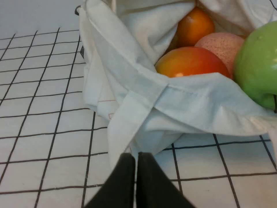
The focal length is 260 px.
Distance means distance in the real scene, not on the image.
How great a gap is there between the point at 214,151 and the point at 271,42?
0.405 feet

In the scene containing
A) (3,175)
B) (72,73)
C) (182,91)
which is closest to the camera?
(182,91)

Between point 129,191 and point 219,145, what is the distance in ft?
0.730

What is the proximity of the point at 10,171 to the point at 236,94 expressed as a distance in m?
0.242

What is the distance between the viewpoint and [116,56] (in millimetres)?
206

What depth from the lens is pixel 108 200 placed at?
77 millimetres

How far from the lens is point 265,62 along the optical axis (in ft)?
0.698

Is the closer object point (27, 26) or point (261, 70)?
point (261, 70)

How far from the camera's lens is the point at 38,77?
410 millimetres

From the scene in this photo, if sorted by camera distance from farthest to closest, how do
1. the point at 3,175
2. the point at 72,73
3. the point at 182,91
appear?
the point at 72,73 → the point at 3,175 → the point at 182,91

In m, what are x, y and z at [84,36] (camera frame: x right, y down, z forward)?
(-0.051, -0.064, 0.246)

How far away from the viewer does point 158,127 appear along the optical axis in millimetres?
219

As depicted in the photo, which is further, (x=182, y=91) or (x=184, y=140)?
(x=184, y=140)

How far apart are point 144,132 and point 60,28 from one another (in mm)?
403

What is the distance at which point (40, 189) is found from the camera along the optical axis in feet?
0.856

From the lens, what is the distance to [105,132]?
31.3cm

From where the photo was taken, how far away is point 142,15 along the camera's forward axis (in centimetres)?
26.8

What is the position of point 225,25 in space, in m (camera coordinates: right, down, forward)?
(0.097, -0.087, 0.297)

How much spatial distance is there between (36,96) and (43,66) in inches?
3.16

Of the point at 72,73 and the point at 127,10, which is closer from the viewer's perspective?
the point at 127,10

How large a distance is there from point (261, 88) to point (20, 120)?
11.17 inches

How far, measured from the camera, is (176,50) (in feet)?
0.790

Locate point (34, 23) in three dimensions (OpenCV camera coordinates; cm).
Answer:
(-21.1, -16.4, 52.8)
